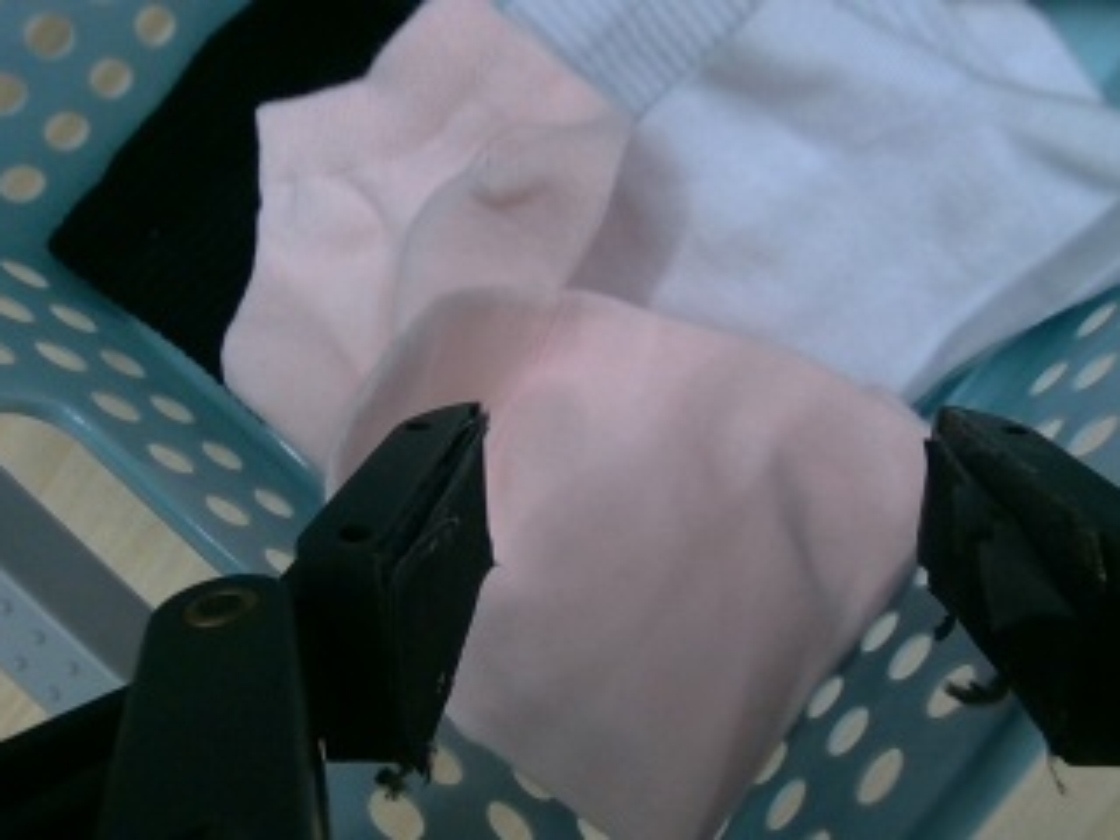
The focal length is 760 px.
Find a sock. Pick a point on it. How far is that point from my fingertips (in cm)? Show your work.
Where the fingertips would meet: at (708, 470), depth ≈ 11.4 cm
Sock: at (701, 470), depth ≈ 14.1 cm
Forward = object depth - fingertip depth = 14.1 - 11.4 = 2.7 cm
Right of the fingertips ≈ 0.1 cm
Down from the fingertips ≈ 0.2 cm
Straight-line distance = √(forward² + right² + down²) = √(2.7² + 0.1² + 0.2²) = 2.7 cm
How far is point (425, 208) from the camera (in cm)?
15.4
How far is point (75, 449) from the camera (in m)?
0.184
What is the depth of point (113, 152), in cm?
17.5
